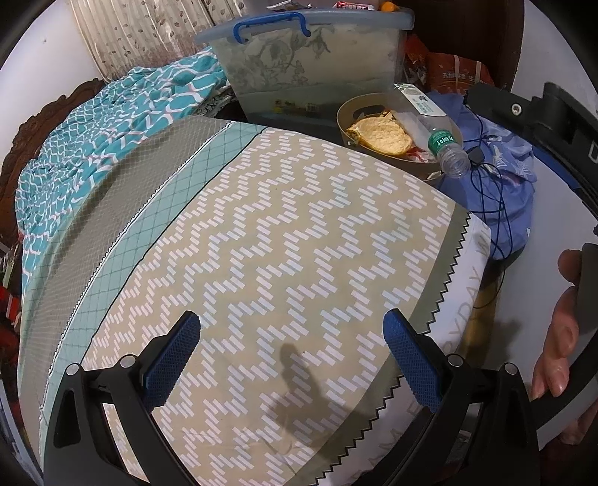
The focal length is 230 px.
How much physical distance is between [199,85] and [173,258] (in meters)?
0.555

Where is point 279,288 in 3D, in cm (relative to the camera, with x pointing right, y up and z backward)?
(-1.2, -3.2, -19.4)

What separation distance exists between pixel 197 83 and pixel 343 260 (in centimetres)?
65.7

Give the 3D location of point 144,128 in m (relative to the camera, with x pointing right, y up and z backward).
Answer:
(-0.419, 0.345, -0.474)

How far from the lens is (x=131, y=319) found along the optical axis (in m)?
0.204

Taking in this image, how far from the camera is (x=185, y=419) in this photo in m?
0.148

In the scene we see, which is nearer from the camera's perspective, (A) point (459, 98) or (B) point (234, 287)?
(B) point (234, 287)

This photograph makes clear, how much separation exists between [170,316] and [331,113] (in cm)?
48.9

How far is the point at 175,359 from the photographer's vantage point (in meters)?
0.078

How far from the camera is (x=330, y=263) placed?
0.196 m

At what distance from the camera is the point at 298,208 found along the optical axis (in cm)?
22.9

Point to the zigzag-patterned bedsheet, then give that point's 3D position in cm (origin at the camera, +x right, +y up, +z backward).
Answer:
(280, 243), at (-1.2, 0.7, -21.4)

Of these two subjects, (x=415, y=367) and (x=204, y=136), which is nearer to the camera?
(x=415, y=367)

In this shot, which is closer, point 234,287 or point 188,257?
point 234,287

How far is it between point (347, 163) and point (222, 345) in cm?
22.4

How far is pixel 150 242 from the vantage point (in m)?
0.252

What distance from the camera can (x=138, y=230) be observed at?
0.887ft

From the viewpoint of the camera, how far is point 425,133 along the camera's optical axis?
0.794ft
